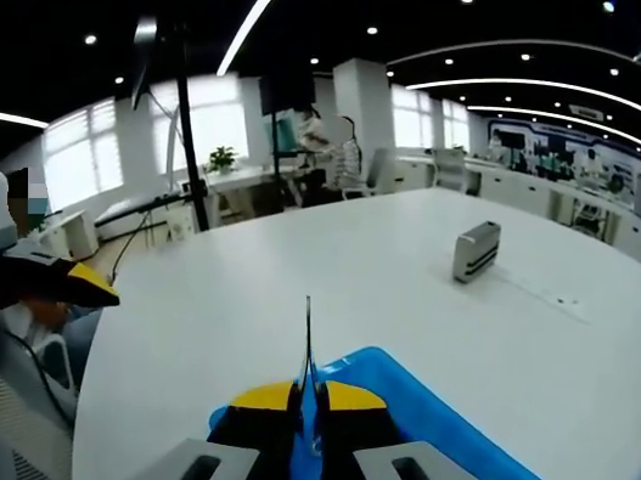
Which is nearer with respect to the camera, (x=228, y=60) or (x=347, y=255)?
(x=347, y=255)

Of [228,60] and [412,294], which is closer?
[412,294]

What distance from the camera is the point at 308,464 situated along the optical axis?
119 millimetres

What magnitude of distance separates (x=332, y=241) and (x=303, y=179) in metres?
1.920

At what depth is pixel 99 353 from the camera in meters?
0.204

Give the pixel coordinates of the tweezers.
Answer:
[308,334]

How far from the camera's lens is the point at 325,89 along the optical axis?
4264 millimetres

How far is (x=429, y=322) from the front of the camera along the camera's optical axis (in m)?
0.257

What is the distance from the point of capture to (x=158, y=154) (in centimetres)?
335.0

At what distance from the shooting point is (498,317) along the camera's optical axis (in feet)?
0.805

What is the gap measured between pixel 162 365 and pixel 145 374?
23 millimetres

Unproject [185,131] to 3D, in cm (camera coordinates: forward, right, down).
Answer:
(68.7, -42.1, -35.4)

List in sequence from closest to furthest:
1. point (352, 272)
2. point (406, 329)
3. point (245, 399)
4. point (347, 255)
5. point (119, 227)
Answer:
1. point (245, 399)
2. point (406, 329)
3. point (352, 272)
4. point (347, 255)
5. point (119, 227)

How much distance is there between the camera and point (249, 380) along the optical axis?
0.639 ft

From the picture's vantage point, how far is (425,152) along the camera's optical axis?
5.166 meters

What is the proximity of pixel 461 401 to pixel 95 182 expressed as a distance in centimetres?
472.7

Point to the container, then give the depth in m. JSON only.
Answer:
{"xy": [448, 434], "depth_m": 0.100}

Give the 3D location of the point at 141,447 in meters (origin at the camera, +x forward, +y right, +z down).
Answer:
(0.112, -0.138, 0.160)

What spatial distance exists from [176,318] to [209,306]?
0.048m
